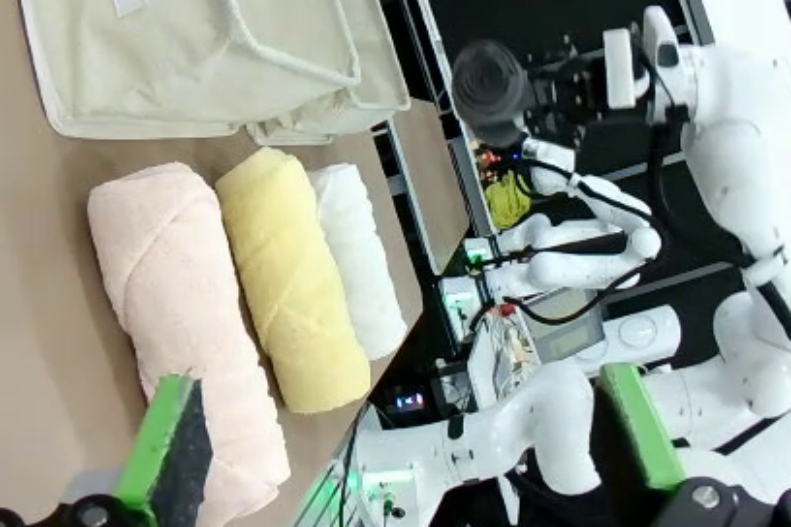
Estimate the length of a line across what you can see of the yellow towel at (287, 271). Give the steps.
Physical span ~ 21.6 cm
Endpoints: (251, 157), (331, 408)
Span in pixels = sqrt((331 - 251)**2 + (408 - 157)**2) = 263 px
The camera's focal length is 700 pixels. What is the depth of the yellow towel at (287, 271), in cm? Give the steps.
Depth = focal length * physical span / span in pixels = 700 * 21.6 / 263 = 57.5 cm
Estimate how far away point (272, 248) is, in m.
0.559
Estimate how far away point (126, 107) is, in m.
0.404
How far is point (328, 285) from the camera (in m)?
0.581
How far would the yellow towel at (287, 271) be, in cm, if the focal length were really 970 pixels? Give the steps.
Depth = focal length * physical span / span in pixels = 970 * 21.6 / 263 = 79.7 cm
